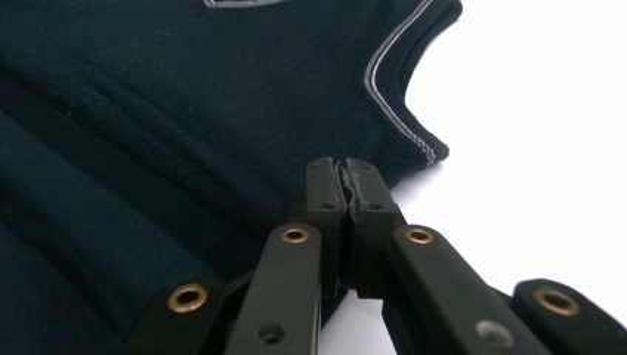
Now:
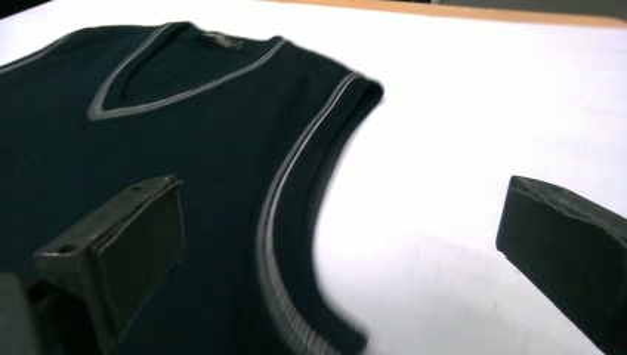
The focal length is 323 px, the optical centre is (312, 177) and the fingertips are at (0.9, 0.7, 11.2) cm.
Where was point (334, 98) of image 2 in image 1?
[419, 10]
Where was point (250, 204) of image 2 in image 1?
[355, 67]
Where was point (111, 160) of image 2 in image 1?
[232, 36]
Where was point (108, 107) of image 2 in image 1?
[220, 0]
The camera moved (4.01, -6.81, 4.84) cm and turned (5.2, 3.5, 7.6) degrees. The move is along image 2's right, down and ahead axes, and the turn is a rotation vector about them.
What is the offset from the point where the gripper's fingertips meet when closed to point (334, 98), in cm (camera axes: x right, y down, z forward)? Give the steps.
Same point in image 1: (419, 10)
Lens distortion: small
Corrected for the turn = (419, 10) rotated by (-5.2, -3.5, -7.6) degrees = (374, 37)
Parallax in y = 37 - 98 = -61 px
Pixels from centre = 37 - 177 = -140 px
Depth = (focal length × move down - pixels from centre × move ahead) / parallax = (323 × (-6.81) - (-140) × 4.84) / (-61) = (-2199.63 - (-677.6)) / (-61) = -1522.03 / (-61) = 25.0 cm
Right of the camera = (x - centre x) × depth / focal length = (334 - 312) × 25.0 / 323 = 1.7 cm
Down from the camera = (y - centre y) × depth / focal length = (98 - 177) × 25.0 / 323 = -6.1 cm
From the fingertips = (right, down, depth) - fingertips = (1.7, -6.1, 25.0) - (0.9, 0.7, 11.2) = (0.8, -6.8, 13.8) cm
Would the fingertips close on that exact spot? no
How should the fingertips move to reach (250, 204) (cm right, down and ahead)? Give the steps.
Same point in image 1: (355, 67)
Lens distortion: small
Corrected for the turn = (355, 67) rotated by (-5.2, -3.5, -7.6) degrees = (322, 96)
Parallax in y = 96 - 204 = -108 px
Pixels from centre = 96 - 177 = -81 px
Depth = (focal length × move down - pixels from centre × move ahead) / parallax = (323 × (-6.81) - (-81) × 4.84) / (-108) = (-2199.63 - (-392.04)) / (-108) = -1807.59 / (-108) = 16.7 cm
Right of the camera = (x - centre x) × depth / focal length = (250 - 312) × 16.7 / 323 = -3.2 cm
Down from the camera = (y - centre y) × depth / focal length = (204 - 177) × 16.7 / 323 = 1.4 cm
From the fingertips = (right, down, depth) - fingertips = (-3.2, 1.4, 16.7) - (0.9, 0.7, 11.2) = (-4.1, 0.7, 5.5) cm
Would the fingertips close on that exact spot? no
